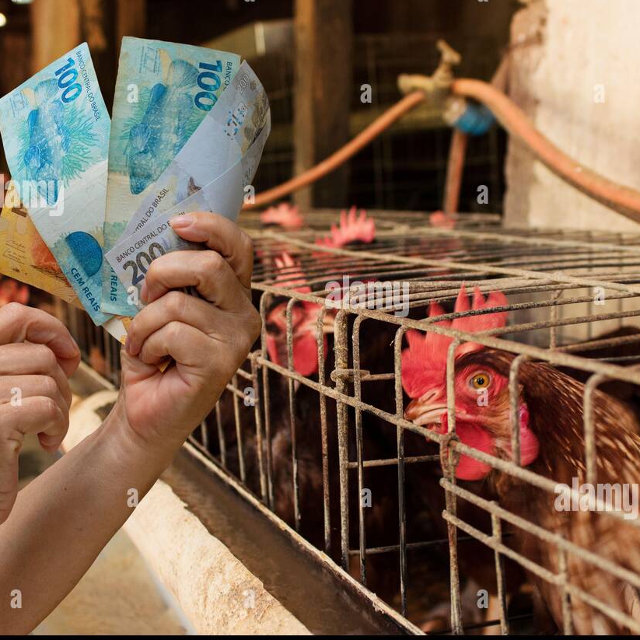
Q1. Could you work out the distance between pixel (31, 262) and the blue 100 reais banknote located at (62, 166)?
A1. 5.8cm

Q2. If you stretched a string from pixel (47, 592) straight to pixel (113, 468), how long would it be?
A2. 8.5cm

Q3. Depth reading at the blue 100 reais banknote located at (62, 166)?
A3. 67.6cm

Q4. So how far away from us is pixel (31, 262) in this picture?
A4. 69.0cm

